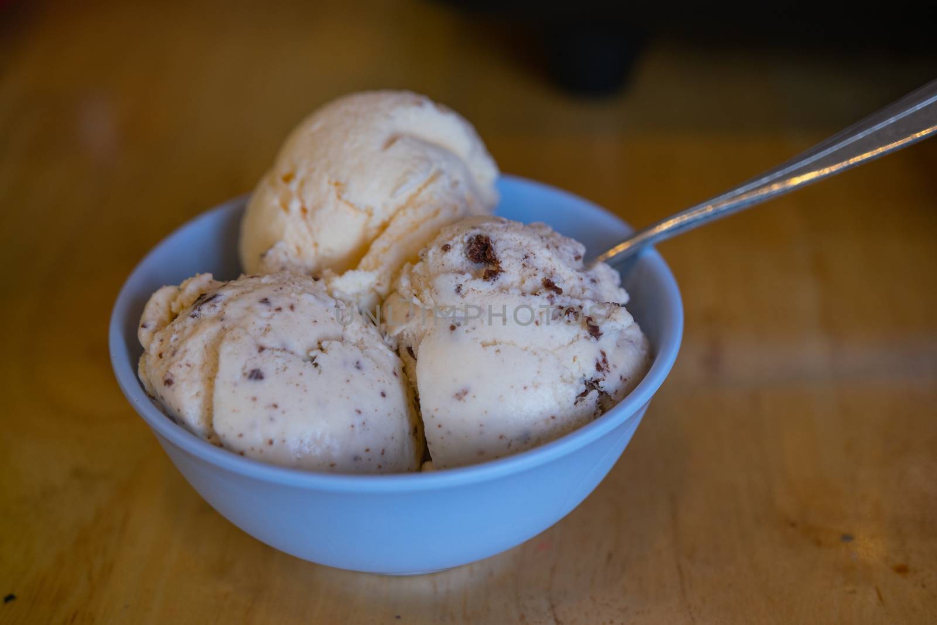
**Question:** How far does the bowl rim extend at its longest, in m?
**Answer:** 0.105

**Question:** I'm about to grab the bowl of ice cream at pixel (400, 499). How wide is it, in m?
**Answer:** 0.100

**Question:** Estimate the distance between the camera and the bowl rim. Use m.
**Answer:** 0.237

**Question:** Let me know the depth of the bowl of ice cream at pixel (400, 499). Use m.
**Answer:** 0.242

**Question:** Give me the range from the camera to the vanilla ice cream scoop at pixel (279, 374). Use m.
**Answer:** 0.259

